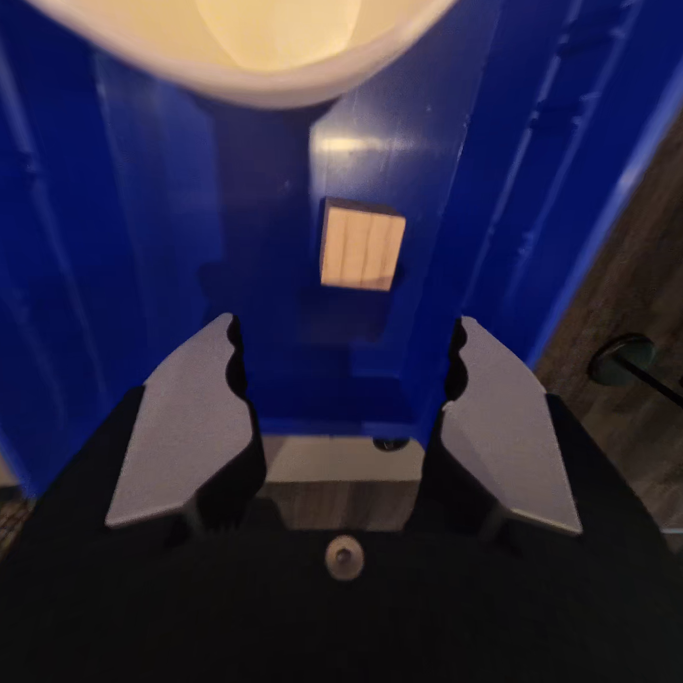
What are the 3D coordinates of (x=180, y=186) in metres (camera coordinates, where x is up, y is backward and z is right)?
(0.086, -0.177, -0.089)

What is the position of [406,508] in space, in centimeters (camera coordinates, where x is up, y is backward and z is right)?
(-89.5, -171.3, 35.1)

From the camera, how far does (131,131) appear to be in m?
0.162

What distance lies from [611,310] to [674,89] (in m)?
1.386

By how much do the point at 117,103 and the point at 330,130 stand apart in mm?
104

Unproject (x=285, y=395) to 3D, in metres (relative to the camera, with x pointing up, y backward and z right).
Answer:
(-0.038, -0.223, -0.039)

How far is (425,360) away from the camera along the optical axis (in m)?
0.219

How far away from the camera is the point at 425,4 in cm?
5.1

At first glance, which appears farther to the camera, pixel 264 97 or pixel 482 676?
pixel 264 97

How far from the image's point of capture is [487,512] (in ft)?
0.202

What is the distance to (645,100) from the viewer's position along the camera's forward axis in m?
0.093

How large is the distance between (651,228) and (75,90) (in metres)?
1.415

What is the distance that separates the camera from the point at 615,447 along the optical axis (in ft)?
5.162

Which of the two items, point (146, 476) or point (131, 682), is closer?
point (131, 682)

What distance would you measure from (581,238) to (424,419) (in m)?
0.143

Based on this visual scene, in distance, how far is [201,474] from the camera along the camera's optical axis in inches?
2.58

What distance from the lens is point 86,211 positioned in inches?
5.93

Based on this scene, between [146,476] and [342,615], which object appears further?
[146,476]

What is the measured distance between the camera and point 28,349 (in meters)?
0.133

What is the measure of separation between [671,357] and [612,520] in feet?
5.898

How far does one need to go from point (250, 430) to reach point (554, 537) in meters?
0.063
